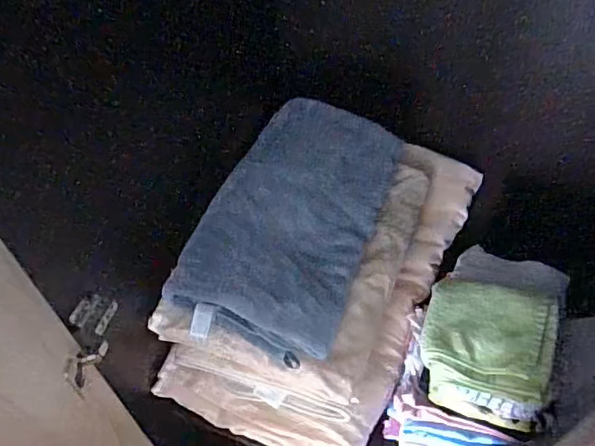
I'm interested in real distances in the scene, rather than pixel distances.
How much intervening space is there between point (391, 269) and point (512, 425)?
0.260 m

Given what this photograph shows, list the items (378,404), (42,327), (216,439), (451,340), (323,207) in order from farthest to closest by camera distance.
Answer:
(216,439)
(378,404)
(323,207)
(451,340)
(42,327)

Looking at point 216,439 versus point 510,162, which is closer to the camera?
point 510,162

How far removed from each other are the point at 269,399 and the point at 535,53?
24.64 inches

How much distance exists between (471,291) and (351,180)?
218 millimetres

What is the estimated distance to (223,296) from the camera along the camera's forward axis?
2.264 feet

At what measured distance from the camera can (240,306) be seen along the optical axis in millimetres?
683

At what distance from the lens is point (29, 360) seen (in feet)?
1.522

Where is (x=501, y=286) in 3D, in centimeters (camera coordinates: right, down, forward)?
(26.8, 8.3, 70.8)

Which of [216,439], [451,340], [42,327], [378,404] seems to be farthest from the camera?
[216,439]

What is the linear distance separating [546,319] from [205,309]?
0.424 metres

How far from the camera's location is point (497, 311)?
26.90 inches

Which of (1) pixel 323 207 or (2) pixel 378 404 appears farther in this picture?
(2) pixel 378 404

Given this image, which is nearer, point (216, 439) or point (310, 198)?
point (310, 198)

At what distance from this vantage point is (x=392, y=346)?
858 mm

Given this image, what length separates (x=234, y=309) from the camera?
2.244 feet

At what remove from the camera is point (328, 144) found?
2.435 feet

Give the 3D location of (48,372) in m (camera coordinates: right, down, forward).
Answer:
(-0.222, 0.134, 0.497)

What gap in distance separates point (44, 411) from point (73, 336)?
8.5 centimetres

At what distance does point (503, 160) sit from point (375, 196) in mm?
248

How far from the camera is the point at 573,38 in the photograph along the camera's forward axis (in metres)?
0.732

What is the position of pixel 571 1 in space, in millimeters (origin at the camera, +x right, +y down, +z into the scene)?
(369, -298, 722)

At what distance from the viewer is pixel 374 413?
81.5cm
